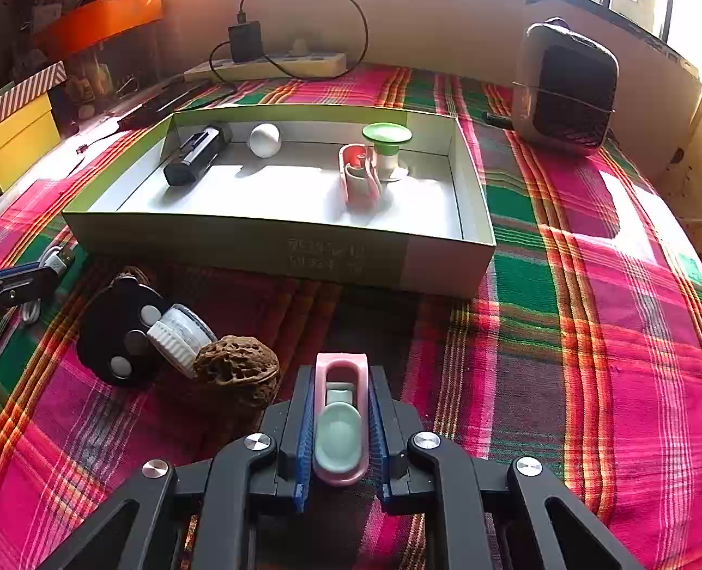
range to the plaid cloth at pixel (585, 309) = 15.5cm
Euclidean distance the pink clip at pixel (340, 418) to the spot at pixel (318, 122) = 22.1cm
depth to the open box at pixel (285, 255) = 15.0cm
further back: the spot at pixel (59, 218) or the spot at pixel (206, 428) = the spot at pixel (59, 218)
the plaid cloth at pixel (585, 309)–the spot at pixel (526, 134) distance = 21.8cm
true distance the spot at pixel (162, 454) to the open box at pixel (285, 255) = 10.3cm
